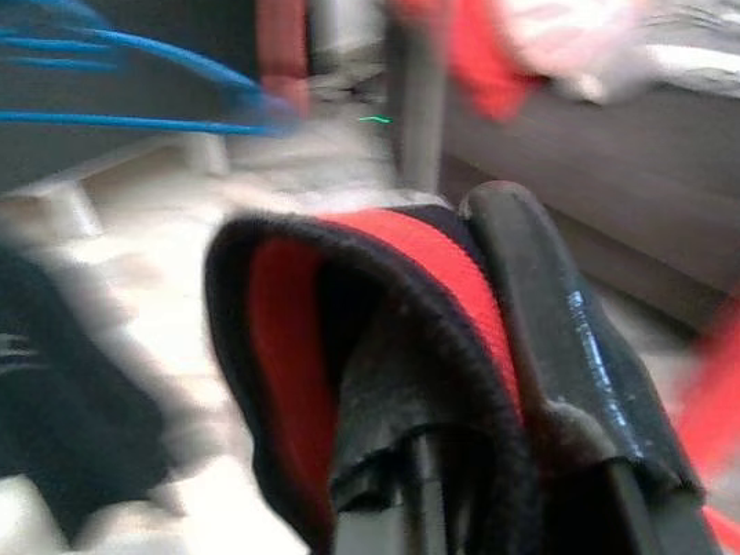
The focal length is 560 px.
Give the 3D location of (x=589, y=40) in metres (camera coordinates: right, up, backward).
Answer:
(0.380, 0.411, -0.940)

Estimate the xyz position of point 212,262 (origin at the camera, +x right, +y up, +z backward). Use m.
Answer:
(-0.023, 0.002, -0.082)

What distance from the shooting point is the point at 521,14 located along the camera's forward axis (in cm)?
91.0

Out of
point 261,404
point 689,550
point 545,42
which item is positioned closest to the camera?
point 689,550

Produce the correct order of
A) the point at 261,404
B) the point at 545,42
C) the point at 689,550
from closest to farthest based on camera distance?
the point at 689,550
the point at 261,404
the point at 545,42

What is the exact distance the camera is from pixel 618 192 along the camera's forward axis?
0.936 m

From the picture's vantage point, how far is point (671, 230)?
903 mm

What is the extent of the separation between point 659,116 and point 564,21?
9.33 inches

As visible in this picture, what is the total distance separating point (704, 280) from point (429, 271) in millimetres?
1014

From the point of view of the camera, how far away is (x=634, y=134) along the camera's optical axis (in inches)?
36.72

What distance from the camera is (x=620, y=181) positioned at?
93.0 centimetres

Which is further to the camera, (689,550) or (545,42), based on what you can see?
(545,42)

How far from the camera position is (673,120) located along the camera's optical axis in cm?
94.2

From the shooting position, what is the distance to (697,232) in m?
0.881

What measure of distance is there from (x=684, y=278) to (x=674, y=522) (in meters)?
0.994

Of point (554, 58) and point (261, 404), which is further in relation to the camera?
point (554, 58)

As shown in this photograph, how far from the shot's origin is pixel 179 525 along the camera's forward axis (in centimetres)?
86.1

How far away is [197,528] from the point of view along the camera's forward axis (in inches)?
33.81

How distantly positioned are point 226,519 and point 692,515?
90.7cm

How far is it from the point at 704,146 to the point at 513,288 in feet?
3.326

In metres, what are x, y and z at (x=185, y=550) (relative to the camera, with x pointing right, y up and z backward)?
(-0.274, -0.405, -0.835)
